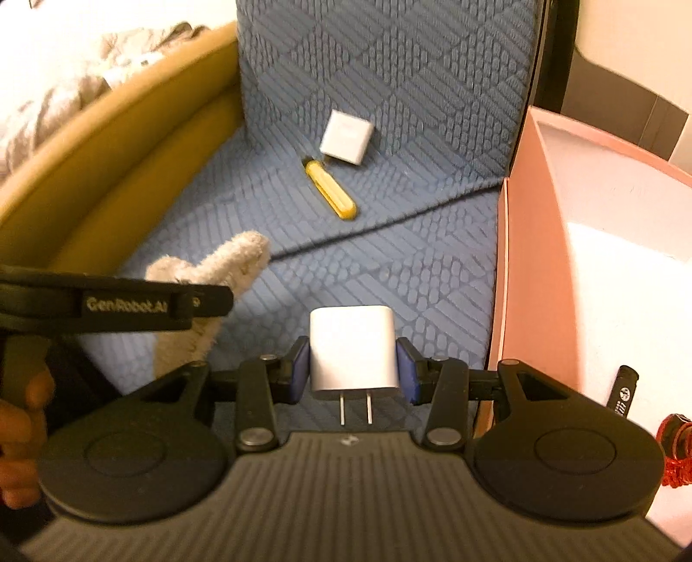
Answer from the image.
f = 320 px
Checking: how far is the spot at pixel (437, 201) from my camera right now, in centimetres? 30.7 cm
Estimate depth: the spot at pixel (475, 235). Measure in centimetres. 27.7 cm
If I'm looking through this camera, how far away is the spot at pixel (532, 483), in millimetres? 42 mm
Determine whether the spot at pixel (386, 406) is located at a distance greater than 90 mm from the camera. Yes
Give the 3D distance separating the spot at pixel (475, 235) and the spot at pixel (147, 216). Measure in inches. 12.7 in
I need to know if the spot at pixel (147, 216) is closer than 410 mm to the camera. Yes
